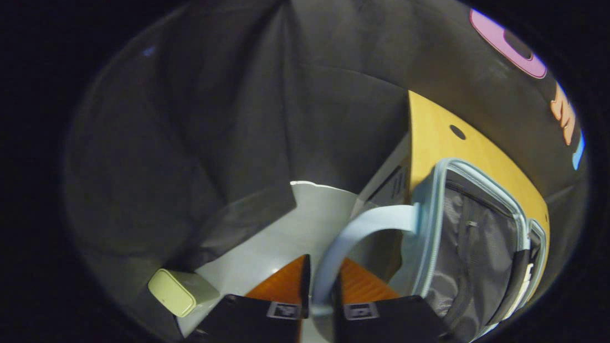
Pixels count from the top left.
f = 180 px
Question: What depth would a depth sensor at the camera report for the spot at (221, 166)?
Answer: About 18.7 inches

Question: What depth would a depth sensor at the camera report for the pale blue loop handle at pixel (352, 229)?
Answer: About 4.1 inches

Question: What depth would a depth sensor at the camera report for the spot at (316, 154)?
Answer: About 29.1 inches

